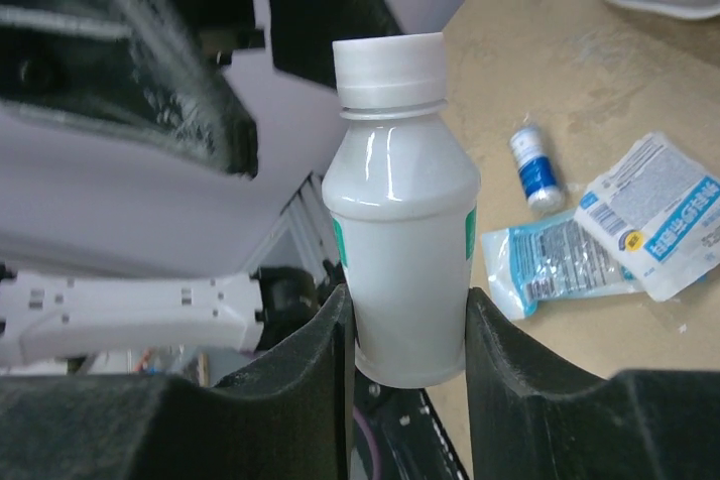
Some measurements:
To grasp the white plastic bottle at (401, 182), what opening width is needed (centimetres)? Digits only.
3.9
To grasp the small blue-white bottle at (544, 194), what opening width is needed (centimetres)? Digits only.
3.0
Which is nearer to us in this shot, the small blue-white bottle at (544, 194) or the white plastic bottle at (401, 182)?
white plastic bottle
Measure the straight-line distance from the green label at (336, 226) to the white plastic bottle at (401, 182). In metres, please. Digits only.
0.026
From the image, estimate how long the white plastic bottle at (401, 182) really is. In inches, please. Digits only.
3.8
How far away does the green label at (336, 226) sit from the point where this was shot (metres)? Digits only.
0.123
